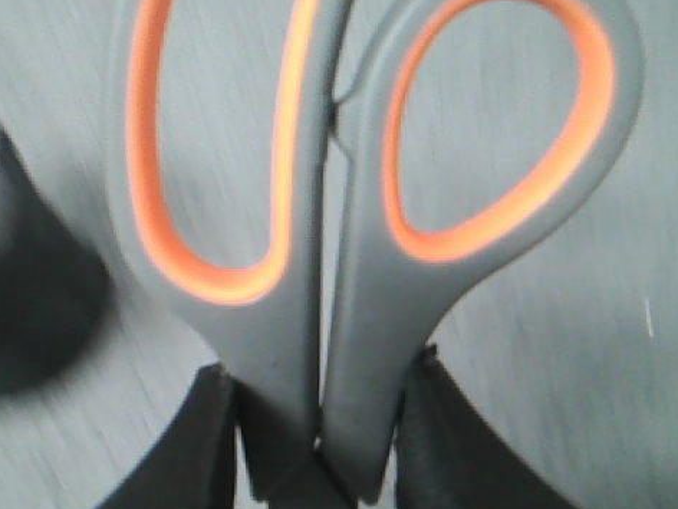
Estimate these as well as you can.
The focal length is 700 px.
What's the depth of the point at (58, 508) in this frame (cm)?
28.5 centimetres
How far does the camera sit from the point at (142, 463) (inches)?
3.3 inches
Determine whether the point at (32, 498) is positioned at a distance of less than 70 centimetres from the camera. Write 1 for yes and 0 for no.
1
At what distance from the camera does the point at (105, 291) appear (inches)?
12.8 inches
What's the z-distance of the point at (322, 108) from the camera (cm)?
10.7 centimetres
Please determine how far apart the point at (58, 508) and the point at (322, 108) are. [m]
0.242 metres
